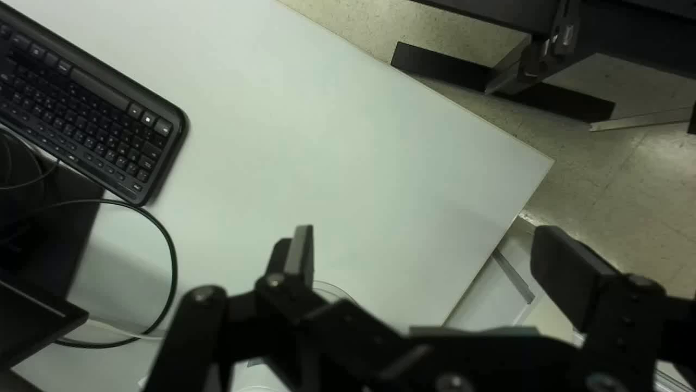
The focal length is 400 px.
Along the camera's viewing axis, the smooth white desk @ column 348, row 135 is 57 centimeters out.
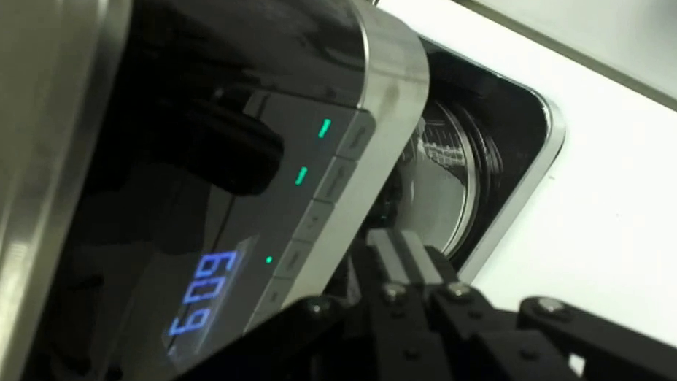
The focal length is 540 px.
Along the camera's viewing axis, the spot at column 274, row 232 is 17 centimeters out.
